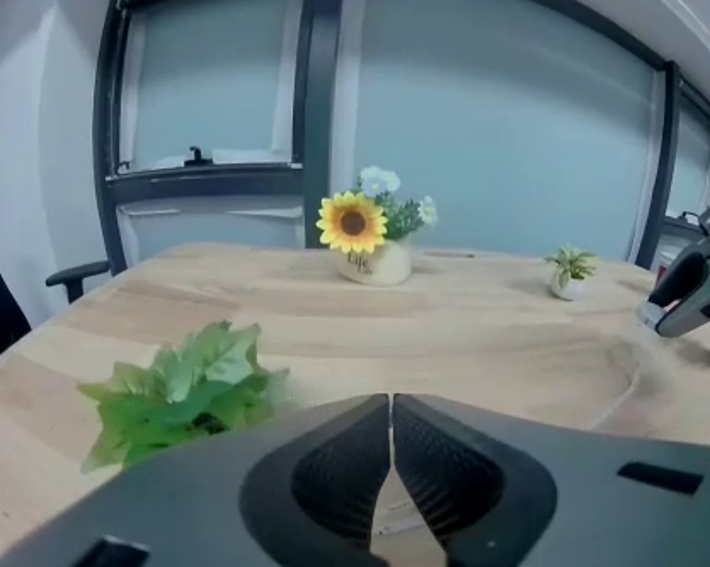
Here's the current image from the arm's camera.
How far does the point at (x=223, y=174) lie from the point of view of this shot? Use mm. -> 802 mm.
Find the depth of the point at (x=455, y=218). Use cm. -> 90 cm.
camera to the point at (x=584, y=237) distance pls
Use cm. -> 89 cm.
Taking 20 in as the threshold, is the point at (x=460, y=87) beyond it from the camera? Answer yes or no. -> Yes.
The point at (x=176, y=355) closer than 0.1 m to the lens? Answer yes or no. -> No.
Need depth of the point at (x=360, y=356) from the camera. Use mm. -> 259 mm.
